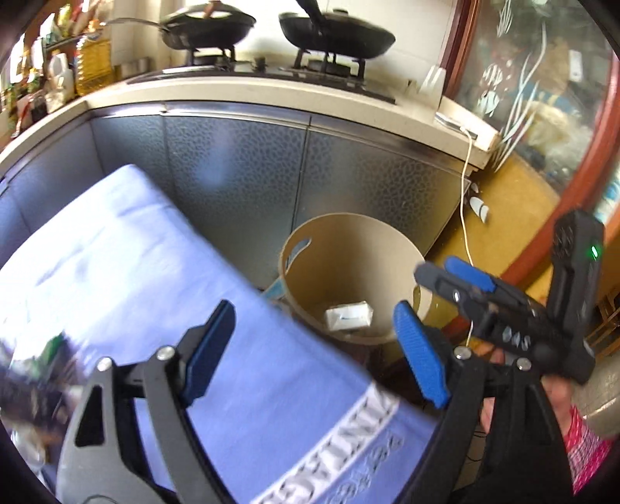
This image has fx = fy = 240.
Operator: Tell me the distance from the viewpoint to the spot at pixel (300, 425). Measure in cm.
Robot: Approx. 15.1 centimeters
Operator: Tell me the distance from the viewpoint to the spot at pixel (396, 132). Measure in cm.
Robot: Approx. 38.8 centimeters
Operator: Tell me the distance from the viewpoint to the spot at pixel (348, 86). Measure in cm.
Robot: Approx. 42.0 centimeters
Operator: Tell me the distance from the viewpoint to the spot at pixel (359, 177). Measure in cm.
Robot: Approx. 48.9 centimeters
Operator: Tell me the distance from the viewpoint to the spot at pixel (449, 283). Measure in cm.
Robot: Approx. 14.0 centimeters
